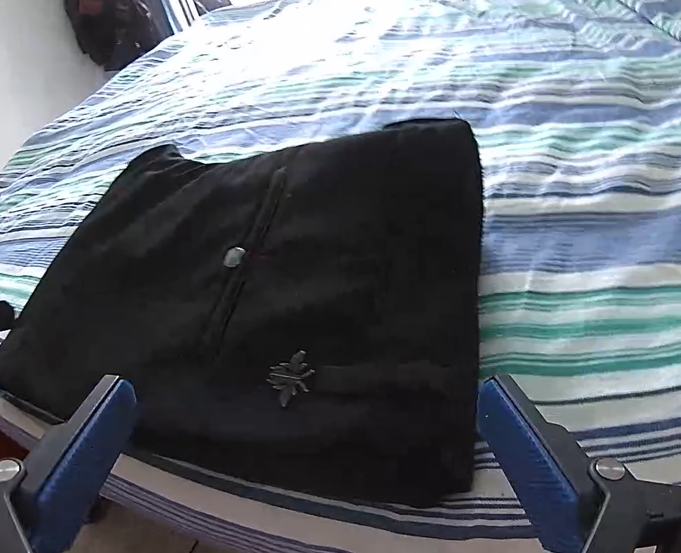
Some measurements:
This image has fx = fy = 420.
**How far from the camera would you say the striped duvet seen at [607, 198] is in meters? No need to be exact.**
Approximately 0.26 metres.

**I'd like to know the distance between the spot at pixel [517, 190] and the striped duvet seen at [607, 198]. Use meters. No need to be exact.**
Looks like 0.07 metres.

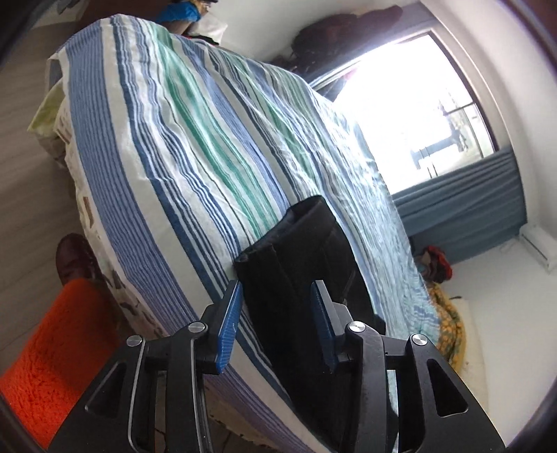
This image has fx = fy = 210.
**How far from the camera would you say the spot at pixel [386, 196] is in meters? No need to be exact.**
Approximately 1.33 metres.

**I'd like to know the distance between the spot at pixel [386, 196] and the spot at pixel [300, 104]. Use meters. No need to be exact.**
Looks like 1.09 metres.

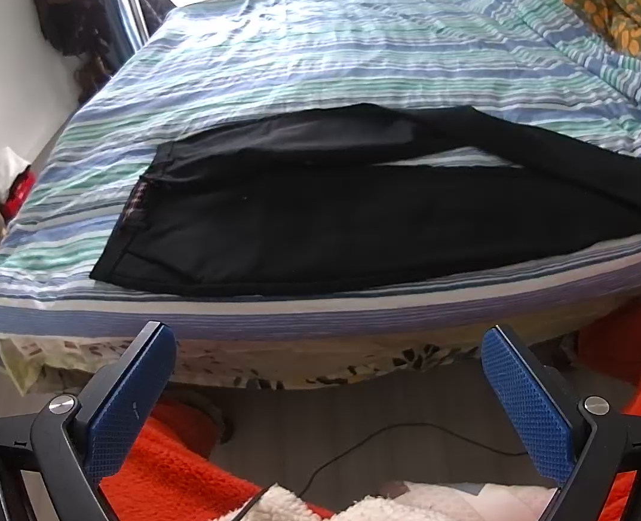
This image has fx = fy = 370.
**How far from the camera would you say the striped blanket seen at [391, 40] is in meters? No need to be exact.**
Approximately 0.93 metres.

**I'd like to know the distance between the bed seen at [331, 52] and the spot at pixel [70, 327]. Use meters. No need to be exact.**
Looks like 0.89 metres.

